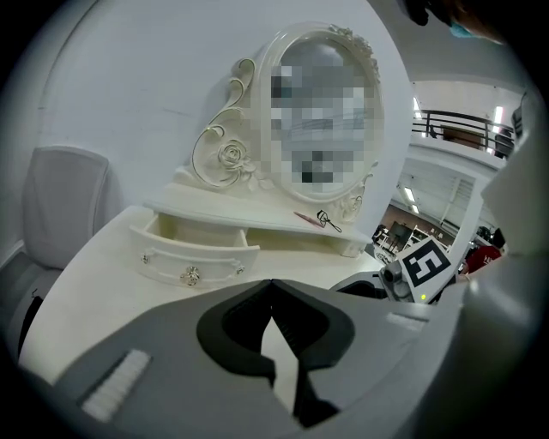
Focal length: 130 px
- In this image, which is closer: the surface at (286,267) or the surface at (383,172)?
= surface at (286,267)
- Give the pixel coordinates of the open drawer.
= (193,258)
